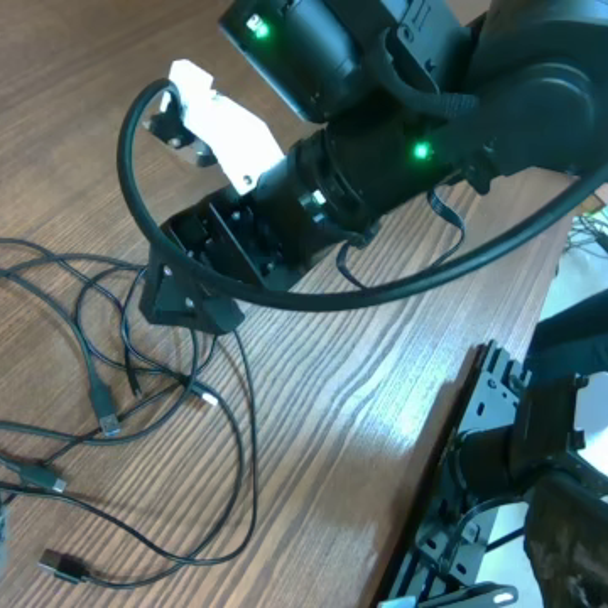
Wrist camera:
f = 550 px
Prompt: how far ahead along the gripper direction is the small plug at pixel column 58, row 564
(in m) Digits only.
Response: 0.177

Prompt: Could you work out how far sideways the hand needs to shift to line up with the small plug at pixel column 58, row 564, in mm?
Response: 141 to the left

